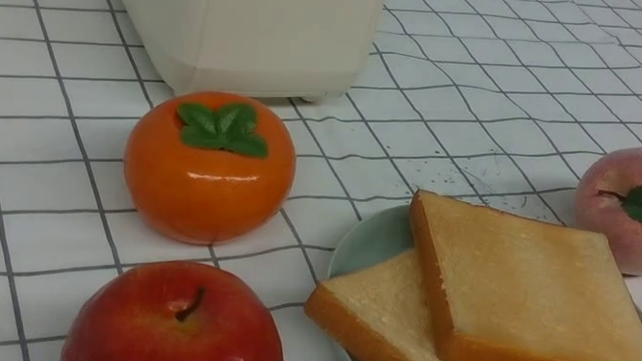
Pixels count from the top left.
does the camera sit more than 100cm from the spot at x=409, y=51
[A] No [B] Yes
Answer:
[A]
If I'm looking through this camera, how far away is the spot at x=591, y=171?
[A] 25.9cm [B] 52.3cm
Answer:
[B]
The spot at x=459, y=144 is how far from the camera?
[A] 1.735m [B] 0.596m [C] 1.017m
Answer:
[B]
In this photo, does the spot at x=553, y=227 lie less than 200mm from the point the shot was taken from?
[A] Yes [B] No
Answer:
[B]
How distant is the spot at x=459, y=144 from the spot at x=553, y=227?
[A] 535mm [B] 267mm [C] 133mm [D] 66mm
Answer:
[C]
